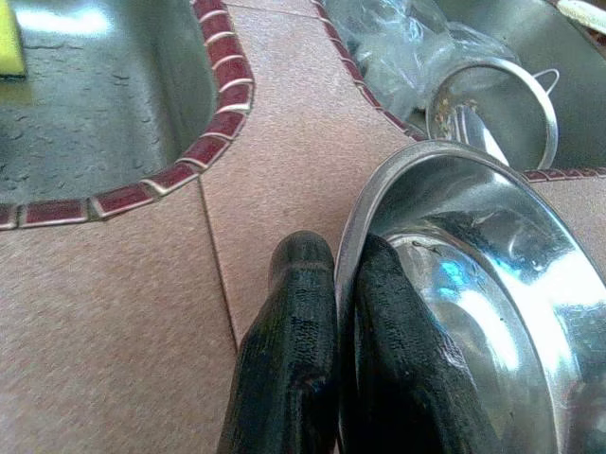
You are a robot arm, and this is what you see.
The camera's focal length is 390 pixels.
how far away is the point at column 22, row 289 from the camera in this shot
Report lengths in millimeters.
108 mm
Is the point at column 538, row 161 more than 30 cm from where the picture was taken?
yes
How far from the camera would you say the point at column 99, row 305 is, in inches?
4.4 in
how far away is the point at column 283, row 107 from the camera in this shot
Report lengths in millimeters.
187 mm
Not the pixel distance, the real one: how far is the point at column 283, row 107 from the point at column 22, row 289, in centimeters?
13.0 cm
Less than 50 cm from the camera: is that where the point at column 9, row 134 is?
yes
